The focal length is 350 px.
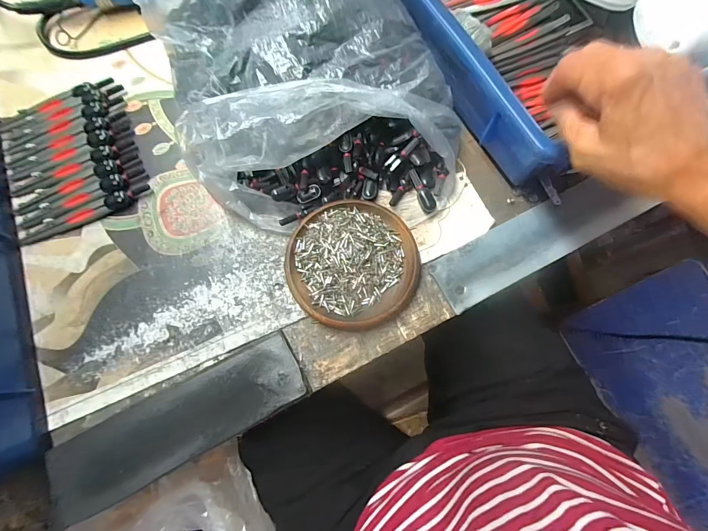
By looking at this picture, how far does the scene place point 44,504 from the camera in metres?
0.27

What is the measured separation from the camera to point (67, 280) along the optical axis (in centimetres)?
32.5

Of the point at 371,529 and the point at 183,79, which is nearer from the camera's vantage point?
the point at 371,529

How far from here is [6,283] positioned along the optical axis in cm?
30.6

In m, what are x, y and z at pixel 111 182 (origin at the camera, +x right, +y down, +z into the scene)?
(-0.233, -0.080, 0.341)

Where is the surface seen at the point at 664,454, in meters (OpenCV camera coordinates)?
(0.649, 0.395, 0.739)

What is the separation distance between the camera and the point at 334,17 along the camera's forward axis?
0.32 m

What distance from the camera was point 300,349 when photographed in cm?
30.8

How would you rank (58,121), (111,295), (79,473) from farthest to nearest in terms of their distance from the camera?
(58,121), (111,295), (79,473)

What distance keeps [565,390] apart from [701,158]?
253mm

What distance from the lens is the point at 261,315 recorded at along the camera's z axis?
0.32 metres

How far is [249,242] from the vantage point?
336 millimetres

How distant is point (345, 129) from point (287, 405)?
9.40 inches

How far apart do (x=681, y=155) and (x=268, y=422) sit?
1.272 feet

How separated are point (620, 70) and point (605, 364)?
79.7 cm

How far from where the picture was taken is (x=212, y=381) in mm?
290

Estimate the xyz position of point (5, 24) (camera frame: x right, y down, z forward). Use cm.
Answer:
(-39.0, -27.0, 39.7)

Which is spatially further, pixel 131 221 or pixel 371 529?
pixel 131 221

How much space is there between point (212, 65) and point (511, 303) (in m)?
0.39

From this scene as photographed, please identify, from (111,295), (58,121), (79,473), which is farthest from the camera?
(58,121)

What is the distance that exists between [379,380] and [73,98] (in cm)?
79.6

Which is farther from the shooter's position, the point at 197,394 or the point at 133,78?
the point at 133,78

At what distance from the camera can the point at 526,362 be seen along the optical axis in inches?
15.03
